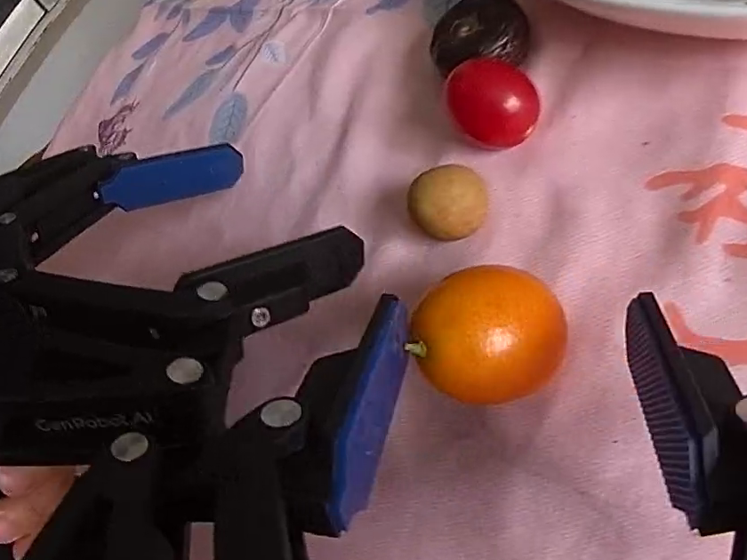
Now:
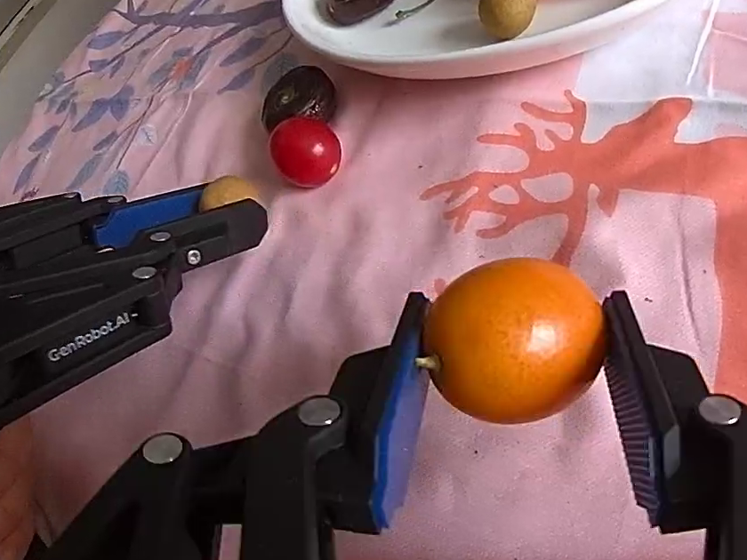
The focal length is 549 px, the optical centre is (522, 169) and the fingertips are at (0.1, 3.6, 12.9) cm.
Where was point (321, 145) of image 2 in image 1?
[516, 98]
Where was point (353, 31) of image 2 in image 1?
out of view
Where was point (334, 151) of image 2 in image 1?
[532, 107]
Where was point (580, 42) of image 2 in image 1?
out of view
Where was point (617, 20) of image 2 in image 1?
out of view
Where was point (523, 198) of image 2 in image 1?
out of view
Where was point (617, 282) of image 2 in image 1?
out of view
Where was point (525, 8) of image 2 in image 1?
out of view
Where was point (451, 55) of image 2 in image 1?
[690, 7]
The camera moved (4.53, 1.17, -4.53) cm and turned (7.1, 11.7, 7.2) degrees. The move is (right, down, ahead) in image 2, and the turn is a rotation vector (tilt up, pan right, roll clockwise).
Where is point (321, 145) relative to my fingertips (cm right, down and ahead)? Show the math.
Same point in image 1: (516, 98)
Lens distortion: too large to triangulate
Depth ~ 21.5 cm
Right of the camera ~ -8.3 cm
Down from the camera ~ -1.0 cm
From the fingertips = (right, down, depth) - fingertips = (-8.3, -1.0, 21.5) - (0.1, 3.6, 12.9) = (-8.4, -4.6, 8.6) cm
If I closed now, would that point be between the fingertips? no
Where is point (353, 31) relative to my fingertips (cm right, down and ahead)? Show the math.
Same point in image 1: out of view, so can't triangulate
Depth ~ 27.1 cm
Right of the camera ~ -8.8 cm
Down from the camera ~ -7.2 cm
From the fingertips = (right, down, depth) - fingertips = (-8.8, -7.2, 27.1) - (0.1, 3.6, 12.9) = (-8.9, -10.8, 14.2) cm
If I closed now, would that point be between the fingertips? no
